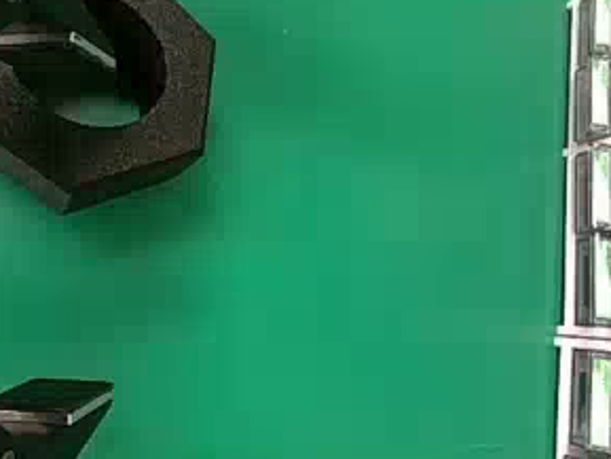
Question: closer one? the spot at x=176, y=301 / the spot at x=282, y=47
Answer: the spot at x=176, y=301

